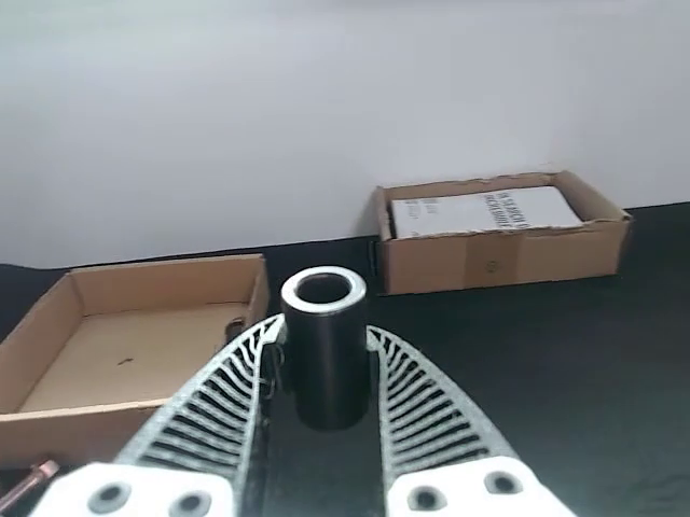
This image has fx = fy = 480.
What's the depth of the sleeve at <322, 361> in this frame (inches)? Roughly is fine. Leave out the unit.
5

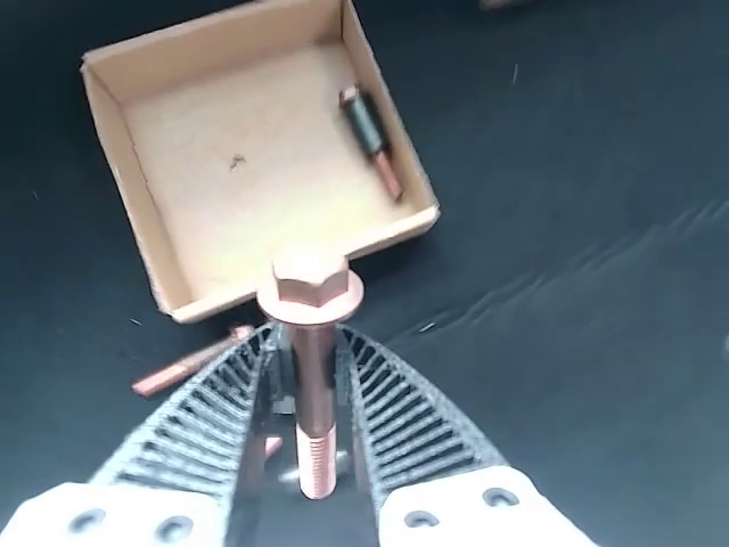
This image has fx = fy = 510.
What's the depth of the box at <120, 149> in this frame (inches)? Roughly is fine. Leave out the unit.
12

